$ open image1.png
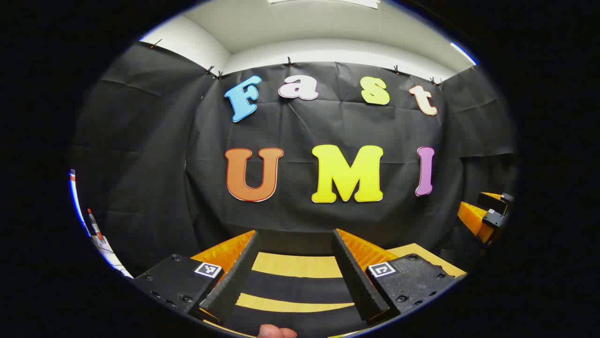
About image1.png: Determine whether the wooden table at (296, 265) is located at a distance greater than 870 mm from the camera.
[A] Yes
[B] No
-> B
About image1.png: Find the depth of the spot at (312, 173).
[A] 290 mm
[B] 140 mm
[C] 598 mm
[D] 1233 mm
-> C
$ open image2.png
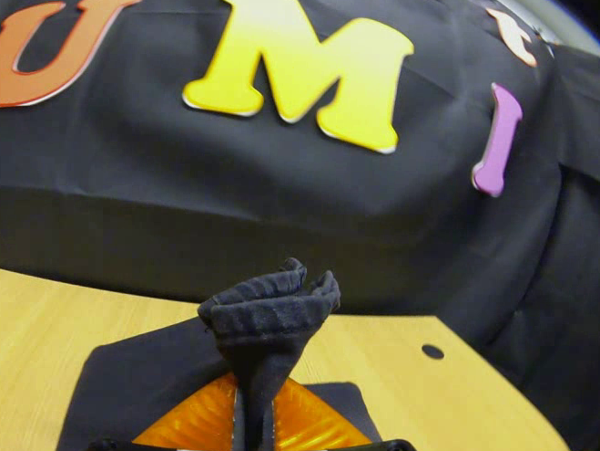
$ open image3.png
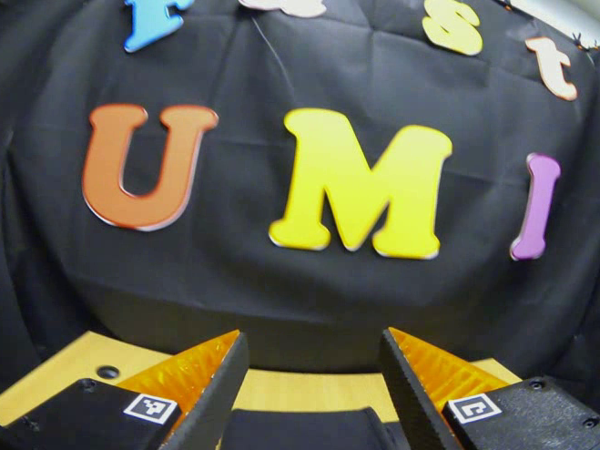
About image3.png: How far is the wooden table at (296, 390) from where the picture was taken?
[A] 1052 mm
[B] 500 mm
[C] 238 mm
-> B
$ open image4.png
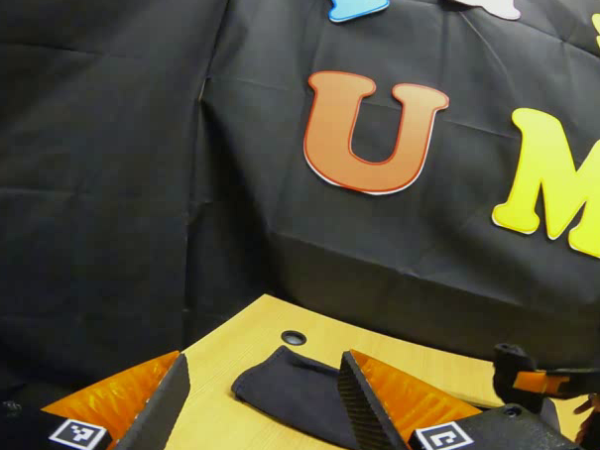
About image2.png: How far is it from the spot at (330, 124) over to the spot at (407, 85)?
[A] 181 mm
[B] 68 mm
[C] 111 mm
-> A
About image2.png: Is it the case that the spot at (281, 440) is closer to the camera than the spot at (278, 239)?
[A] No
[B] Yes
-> B
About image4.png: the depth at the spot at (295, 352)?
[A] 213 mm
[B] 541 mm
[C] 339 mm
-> B
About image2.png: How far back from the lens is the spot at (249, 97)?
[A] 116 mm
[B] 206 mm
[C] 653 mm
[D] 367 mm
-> D
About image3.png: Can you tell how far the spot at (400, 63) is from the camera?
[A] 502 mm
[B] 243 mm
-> A
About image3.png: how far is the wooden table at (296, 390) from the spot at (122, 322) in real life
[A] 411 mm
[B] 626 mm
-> A
